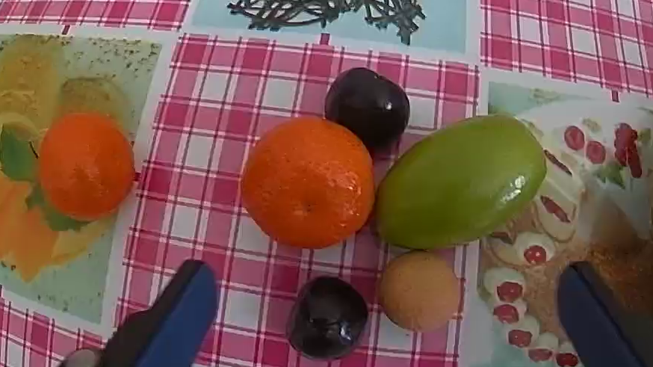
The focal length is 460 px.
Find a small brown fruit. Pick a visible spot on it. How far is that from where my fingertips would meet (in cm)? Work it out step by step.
Where the fingertips would meet: pixel (383, 260), depth: about 13.1 cm
Small brown fruit: pixel (418, 291), depth: about 13.1 cm
Ahead = object depth - fingertip depth = 13.1 - 13.1 = 0.0 cm
Right of the fingertips: about 1.0 cm
Down from the fingertips: about 1.0 cm
Straight-line distance = sqrt(ahead^2 + right^2 + down^2) = sqrt(0.0^2 + 1.0^2 + 1.0^2) = 1.4 cm
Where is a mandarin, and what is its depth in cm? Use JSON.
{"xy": [308, 182], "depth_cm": 12.6}
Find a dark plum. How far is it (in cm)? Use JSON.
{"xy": [327, 317], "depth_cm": 12.5}
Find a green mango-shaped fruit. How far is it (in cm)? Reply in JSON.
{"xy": [459, 181], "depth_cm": 13.1}
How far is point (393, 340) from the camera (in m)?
0.144
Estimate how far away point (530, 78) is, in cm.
17.7
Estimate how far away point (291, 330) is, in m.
0.127
